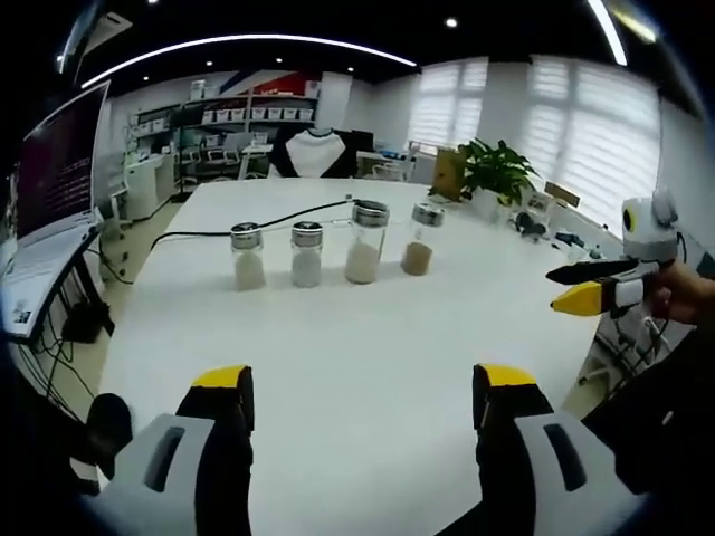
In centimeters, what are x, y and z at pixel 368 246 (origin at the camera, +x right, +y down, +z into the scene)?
(0.4, -3.0, 34.8)

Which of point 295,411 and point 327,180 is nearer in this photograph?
point 295,411

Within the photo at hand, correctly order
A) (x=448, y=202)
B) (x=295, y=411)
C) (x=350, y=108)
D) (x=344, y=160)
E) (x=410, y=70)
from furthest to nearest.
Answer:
(x=350, y=108) > (x=410, y=70) > (x=344, y=160) > (x=448, y=202) > (x=295, y=411)

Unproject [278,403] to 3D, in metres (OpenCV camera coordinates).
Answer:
(-0.082, 0.131, 0.185)

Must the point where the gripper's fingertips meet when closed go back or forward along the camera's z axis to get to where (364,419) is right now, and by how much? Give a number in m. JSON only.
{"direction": "forward", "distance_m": 0.063}

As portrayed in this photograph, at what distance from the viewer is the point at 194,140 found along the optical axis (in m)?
2.355

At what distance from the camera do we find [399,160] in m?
2.992

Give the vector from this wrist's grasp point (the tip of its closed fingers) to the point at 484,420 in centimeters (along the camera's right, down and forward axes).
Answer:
(5.0, 1.1, -5.4)

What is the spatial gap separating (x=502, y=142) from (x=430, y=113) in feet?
10.077

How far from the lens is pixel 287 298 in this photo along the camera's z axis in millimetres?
320

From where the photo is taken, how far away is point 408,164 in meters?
2.669

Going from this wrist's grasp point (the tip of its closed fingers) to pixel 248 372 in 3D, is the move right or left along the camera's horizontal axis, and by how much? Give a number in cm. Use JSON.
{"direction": "left", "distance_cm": 5.3}

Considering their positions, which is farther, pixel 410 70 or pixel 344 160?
pixel 410 70

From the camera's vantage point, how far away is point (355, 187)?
101.4cm

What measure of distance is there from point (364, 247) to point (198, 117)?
3663mm

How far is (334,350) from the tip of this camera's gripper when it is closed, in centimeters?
14.4

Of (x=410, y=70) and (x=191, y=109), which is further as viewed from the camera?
(x=410, y=70)

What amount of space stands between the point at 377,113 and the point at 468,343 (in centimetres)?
546.2

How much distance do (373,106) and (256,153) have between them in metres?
3.105

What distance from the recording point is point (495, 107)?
210.8 centimetres

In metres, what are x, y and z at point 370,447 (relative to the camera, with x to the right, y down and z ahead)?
(0.004, 0.160, 0.162)

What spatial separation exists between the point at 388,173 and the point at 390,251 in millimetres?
2354

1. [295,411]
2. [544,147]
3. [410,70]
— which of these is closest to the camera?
[295,411]

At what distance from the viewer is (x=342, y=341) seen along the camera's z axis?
0.890 ft

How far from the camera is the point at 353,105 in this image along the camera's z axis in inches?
169.61

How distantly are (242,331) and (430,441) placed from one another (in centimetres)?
24.2

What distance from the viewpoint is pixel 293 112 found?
3.818 meters
